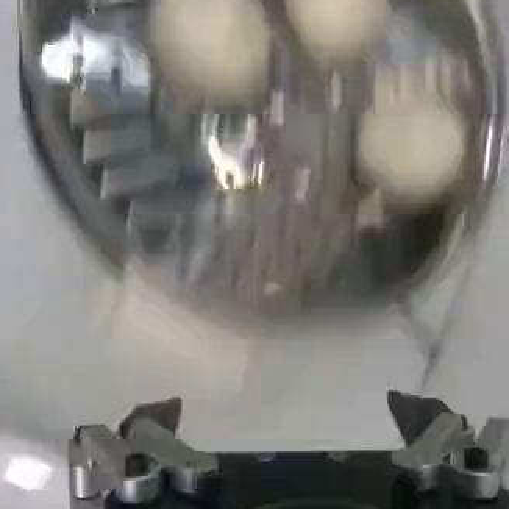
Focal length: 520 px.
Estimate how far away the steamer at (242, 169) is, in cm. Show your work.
Actual size ≈ 27.9 cm
Endpoints: (47, 169), (500, 169)
Size in the image = 500 − 47 = 453 px
Depth = focal length × actual size / size in the image = 520 × 27.9 / 453 = 32.0 cm
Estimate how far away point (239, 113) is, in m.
0.34
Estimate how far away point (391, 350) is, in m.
0.57
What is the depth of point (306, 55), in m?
0.36
